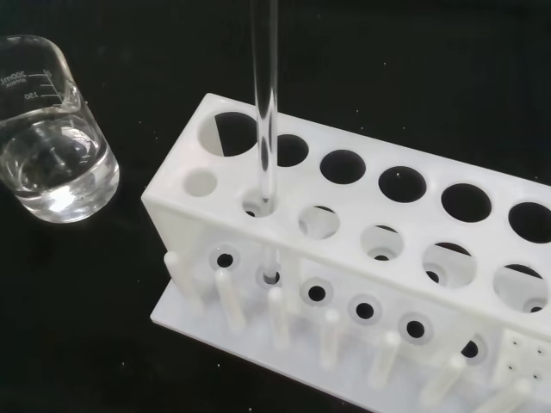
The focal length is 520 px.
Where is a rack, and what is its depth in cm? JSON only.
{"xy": [413, 211], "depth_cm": 23.0}
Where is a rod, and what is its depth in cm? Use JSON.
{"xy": [264, 104], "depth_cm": 18.4}
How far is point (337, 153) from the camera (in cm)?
25.1
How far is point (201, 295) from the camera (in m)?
0.292
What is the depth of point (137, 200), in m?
0.345
